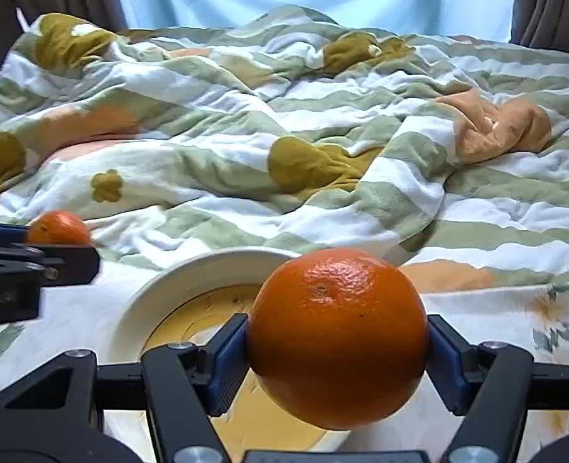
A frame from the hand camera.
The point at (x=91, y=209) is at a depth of 76.3 cm.
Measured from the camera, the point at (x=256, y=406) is 30.6 cm away.
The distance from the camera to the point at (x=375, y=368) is 11.1 cm.
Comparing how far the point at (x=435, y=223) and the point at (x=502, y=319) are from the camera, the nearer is the point at (x=502, y=319).
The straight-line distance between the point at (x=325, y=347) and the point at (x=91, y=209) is 74.0 cm.
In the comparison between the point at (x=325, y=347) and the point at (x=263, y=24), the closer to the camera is the point at (x=325, y=347).
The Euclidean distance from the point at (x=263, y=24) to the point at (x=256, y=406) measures 109.5 cm.
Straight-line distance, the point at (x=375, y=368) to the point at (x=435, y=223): 59.0 cm.
